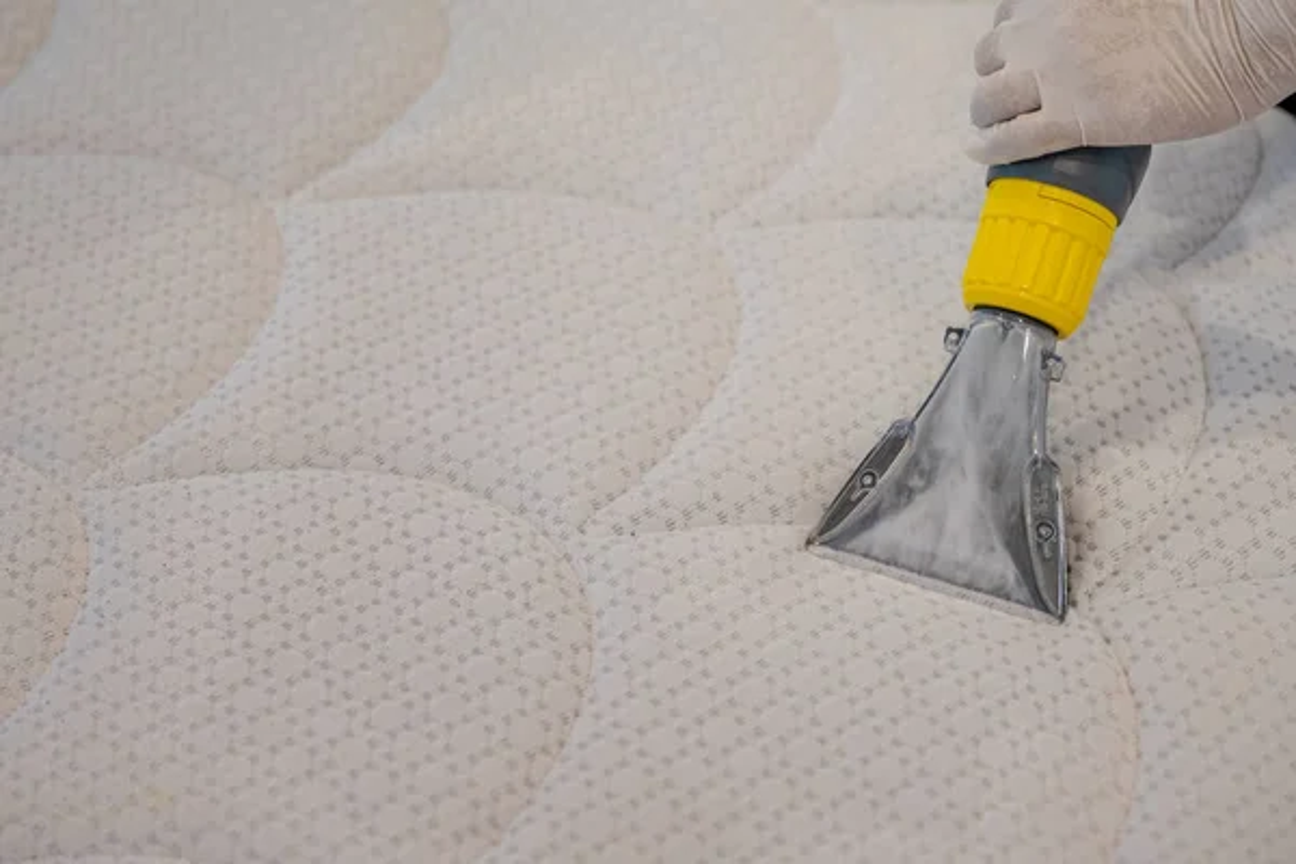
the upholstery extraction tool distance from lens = 34.6 inches.
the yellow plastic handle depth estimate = 34.1 inches.
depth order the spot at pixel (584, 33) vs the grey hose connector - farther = The spot at pixel (584, 33).
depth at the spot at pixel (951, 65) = 42.6 inches.
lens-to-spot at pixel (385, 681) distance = 32.6 inches.
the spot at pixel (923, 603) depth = 33.7 inches.
